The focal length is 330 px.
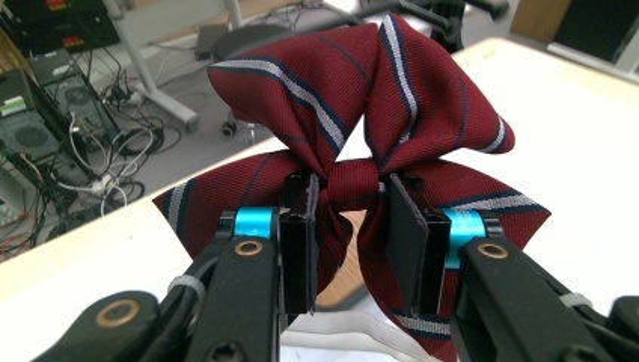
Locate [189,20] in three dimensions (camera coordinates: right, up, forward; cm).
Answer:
(-65.7, 81.1, 165.0)

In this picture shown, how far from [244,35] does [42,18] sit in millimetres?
1668

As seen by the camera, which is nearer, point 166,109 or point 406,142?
point 406,142

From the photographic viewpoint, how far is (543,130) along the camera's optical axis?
16.15 inches

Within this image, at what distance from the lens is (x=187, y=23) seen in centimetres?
165.1

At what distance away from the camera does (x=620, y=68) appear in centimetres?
160.6

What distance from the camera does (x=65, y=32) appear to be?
2.069 metres

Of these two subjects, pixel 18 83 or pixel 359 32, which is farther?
pixel 18 83

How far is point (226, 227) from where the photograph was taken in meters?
0.073

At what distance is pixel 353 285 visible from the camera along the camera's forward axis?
274 millimetres

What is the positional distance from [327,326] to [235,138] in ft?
4.292

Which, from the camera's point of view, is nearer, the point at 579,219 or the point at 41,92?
the point at 579,219

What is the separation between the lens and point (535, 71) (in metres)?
0.508

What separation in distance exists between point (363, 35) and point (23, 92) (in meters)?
1.509

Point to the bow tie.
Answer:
(354, 113)

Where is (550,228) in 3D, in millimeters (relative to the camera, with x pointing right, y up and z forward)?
(224, -47, 312)

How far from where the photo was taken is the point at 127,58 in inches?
83.20

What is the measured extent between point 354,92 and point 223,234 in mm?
48

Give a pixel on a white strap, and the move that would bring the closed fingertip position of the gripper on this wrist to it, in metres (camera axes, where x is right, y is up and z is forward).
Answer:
[339,334], offset (0.006, -0.115, 0.144)
